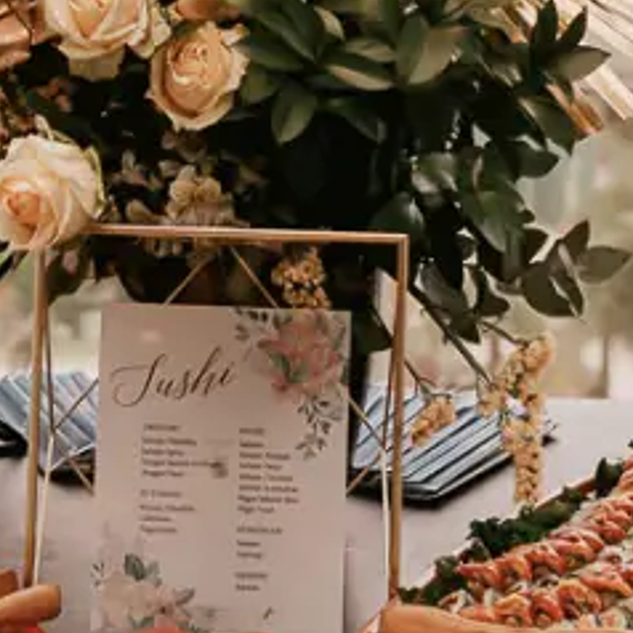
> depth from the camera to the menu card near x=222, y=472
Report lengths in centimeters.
204.1 centimeters
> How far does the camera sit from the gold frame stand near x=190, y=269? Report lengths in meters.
2.099 meters
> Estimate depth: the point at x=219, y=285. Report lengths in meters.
2.103 meters
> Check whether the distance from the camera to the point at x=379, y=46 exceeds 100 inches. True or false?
false
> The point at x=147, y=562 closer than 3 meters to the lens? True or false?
true
